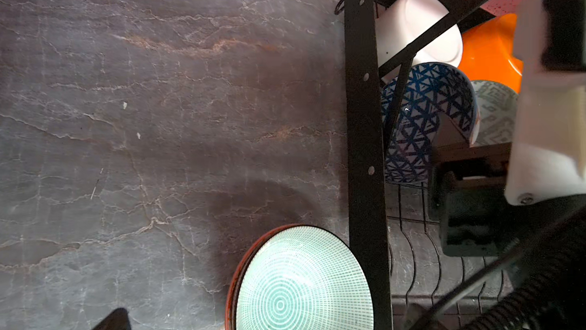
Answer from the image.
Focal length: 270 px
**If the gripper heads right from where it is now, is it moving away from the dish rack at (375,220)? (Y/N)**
N

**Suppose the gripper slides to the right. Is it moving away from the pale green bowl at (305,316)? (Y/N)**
N

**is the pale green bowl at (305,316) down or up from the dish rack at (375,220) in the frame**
down

